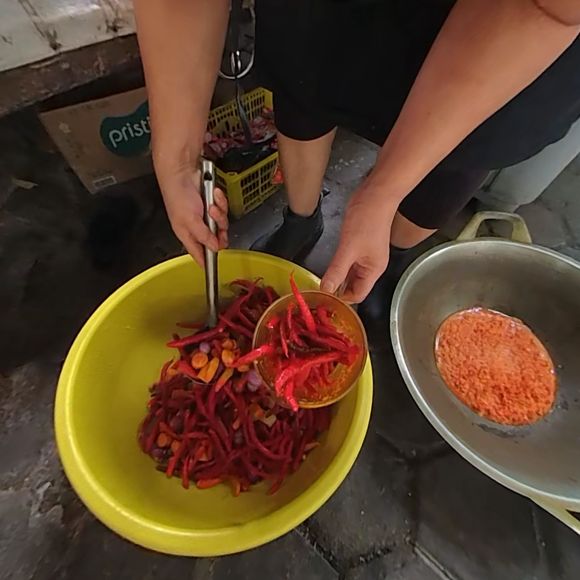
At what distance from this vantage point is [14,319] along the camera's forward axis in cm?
69.9

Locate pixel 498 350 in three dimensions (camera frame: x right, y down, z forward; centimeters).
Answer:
(41.9, 12.3, 63.7)

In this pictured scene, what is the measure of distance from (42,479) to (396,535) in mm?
595

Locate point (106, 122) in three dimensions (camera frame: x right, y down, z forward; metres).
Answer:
(-0.457, -0.418, 0.788)

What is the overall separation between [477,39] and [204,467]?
0.625 metres

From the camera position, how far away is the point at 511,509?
0.522 metres

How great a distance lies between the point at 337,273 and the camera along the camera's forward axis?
1.124 feet

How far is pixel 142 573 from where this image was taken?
470mm

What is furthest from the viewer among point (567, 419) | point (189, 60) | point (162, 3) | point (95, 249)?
point (95, 249)

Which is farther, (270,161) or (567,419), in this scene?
(270,161)

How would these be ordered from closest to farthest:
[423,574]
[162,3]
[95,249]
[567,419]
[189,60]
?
[162,3] < [189,60] < [423,574] < [567,419] < [95,249]

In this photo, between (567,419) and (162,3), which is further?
(567,419)

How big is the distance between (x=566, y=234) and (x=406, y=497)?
79.7 centimetres

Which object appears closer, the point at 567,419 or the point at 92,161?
the point at 567,419

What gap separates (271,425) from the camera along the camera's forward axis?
531mm

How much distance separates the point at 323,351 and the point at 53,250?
77.9 centimetres

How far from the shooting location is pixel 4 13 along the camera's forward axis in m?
0.314

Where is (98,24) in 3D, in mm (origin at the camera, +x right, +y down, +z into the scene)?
(-225, -312, 372)

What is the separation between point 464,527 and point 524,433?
0.193 m

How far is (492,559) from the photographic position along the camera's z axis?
490 mm

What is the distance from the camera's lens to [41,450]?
0.557m

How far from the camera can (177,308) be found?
62.6 centimetres

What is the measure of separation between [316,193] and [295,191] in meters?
0.048
